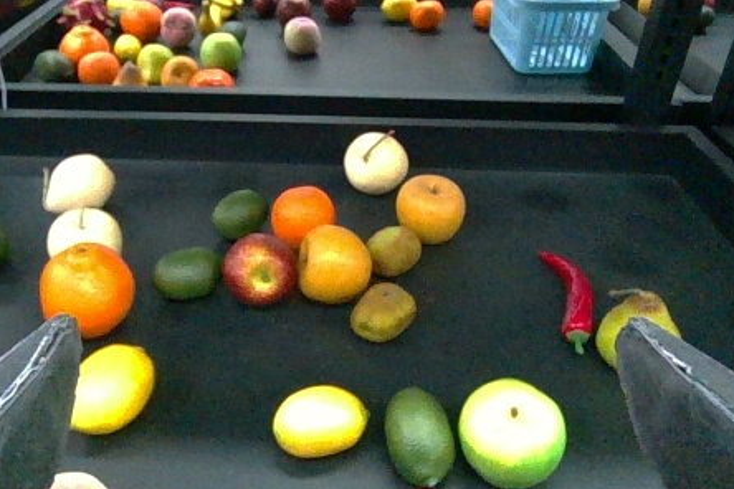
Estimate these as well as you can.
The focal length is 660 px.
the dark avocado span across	58 mm
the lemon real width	81 mm
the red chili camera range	691 mm
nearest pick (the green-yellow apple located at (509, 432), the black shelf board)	The green-yellow apple
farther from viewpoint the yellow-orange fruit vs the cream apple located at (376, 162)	The cream apple
